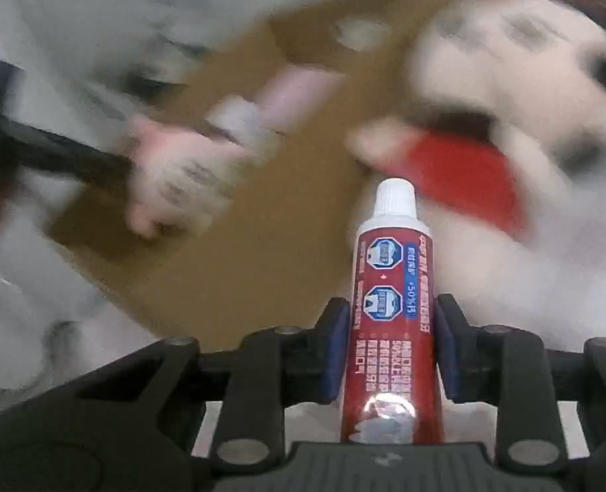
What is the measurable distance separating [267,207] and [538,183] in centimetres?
16.4

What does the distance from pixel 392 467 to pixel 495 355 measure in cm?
4.8

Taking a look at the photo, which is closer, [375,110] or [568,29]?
[568,29]

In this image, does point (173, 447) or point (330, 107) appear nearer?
point (173, 447)

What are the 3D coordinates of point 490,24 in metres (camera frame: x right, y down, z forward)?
(0.117, -0.142, 0.277)

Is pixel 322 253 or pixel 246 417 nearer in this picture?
pixel 246 417

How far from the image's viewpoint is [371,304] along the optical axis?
0.134 metres

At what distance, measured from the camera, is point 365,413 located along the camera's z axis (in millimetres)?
113

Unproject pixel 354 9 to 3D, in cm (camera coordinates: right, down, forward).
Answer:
(5.0, -25.8, 49.7)

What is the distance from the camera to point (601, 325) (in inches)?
8.85

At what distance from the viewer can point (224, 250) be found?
0.294 metres

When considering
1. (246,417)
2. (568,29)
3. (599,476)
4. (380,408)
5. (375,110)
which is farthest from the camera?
(375,110)

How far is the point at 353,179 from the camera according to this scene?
347mm

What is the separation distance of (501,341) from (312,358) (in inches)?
1.65

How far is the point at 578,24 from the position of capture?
252mm

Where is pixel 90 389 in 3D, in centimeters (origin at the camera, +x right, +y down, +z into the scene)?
(-4.1, 2.7, 8.5)

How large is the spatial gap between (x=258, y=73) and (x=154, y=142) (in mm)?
192

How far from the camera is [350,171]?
345mm

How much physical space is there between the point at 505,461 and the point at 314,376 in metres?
0.049

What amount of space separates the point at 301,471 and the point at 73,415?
0.039 meters

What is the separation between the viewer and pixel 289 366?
0.105 metres

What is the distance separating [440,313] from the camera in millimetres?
129

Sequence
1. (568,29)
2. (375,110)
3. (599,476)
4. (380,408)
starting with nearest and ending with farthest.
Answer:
(599,476) < (380,408) < (568,29) < (375,110)
